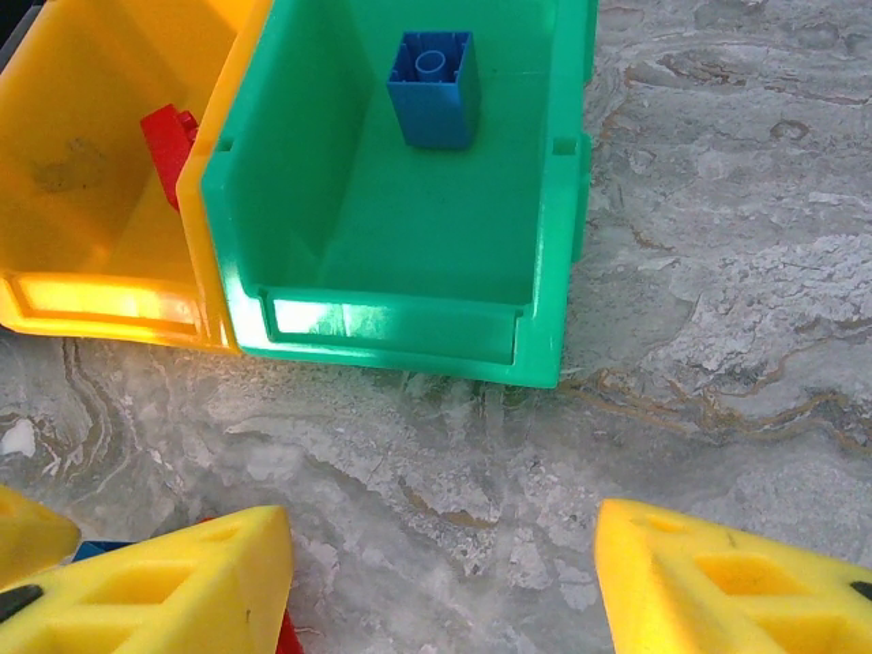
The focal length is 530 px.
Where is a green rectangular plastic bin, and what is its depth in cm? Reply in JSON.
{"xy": [371, 251], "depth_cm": 24.4}
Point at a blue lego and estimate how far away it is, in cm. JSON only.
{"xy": [433, 87], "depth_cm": 22.0}
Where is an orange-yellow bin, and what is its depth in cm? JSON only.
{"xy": [101, 259], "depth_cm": 26.8}
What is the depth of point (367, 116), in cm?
27.6
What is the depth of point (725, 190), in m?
0.22
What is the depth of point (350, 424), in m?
0.22
